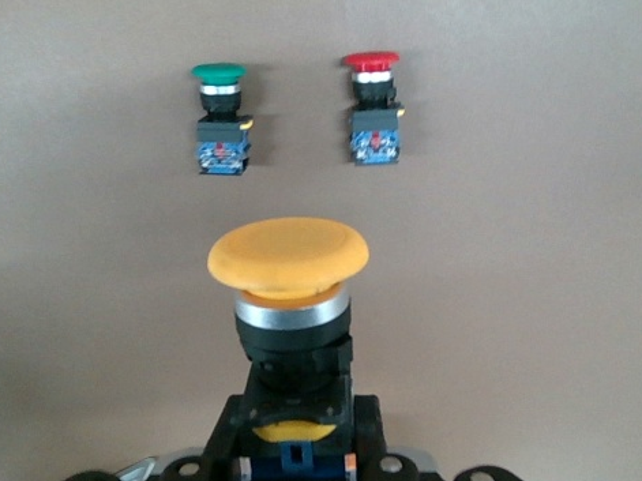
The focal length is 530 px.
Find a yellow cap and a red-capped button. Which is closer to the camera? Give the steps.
Yellow cap: pixel (281, 256), depth ≈ 12.6 cm
Red-capped button: pixel (365, 61), depth ≈ 35.9 cm
Compare the depths: 12.6 < 35.9
Answer: yellow cap
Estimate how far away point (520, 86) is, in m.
0.389
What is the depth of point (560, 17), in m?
0.371
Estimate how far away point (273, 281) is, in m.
0.121
